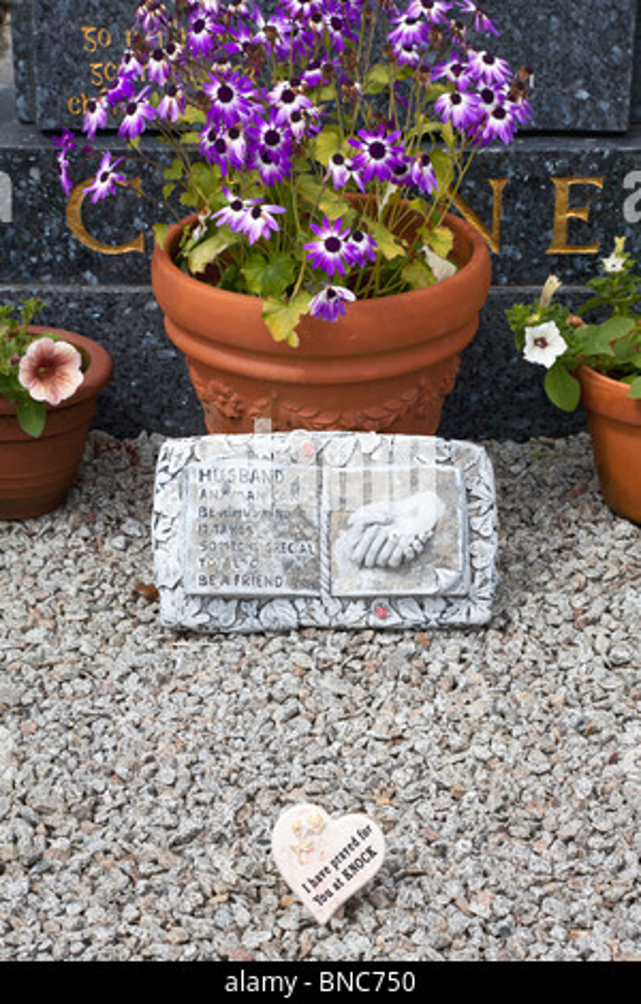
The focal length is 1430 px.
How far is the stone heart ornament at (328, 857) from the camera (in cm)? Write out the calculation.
Edges: (284, 809), (360, 891)
True size ~ 17.4 cm
Size in pixels = sqrt((360 - 284)**2 + (891 - 809)**2) = 112 px
Depth = focal length * true size / size in pixels = 1430 * 17.4 / 112 = 222.2 cm
